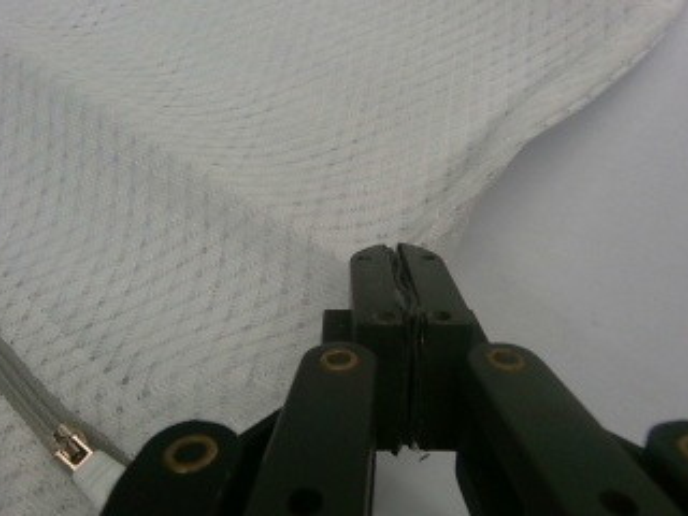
Depth reading at the surface at (173, 280)? Reply in plain English. The range from the camera to the surface at (173, 280) is 5.8 in.
Please give distance of the surface at (20, 35) from the surface at (583, 228). Reply in plain English. The direct distance between the surface at (20, 35) and the surface at (583, 228) works out to 9.3 in.
I'd like the distance from the camera to the surface at (93, 170). Reply in plain English. The surface at (93, 170) has a depth from the camera of 6.7 in.
